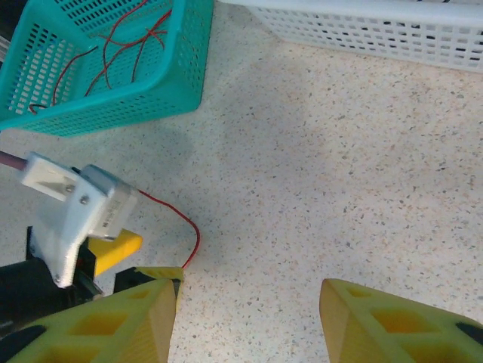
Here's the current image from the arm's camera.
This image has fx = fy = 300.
From the wrist camera view, how far is the white basket near (426, 32) from the fingertips? In cm, please. Roughly is fine.
Answer: 23 centimeters.
